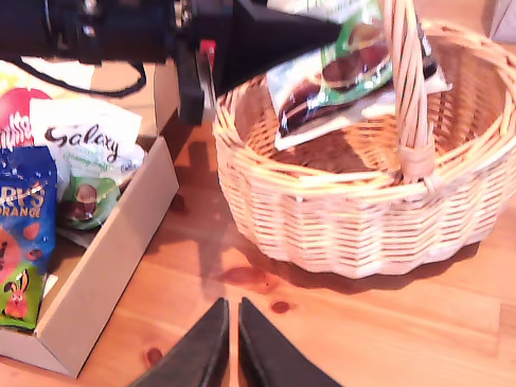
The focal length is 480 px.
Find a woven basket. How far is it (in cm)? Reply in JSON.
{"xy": [386, 194], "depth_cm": 27.4}
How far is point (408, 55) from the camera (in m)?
0.235
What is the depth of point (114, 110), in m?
0.399
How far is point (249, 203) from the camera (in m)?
0.323
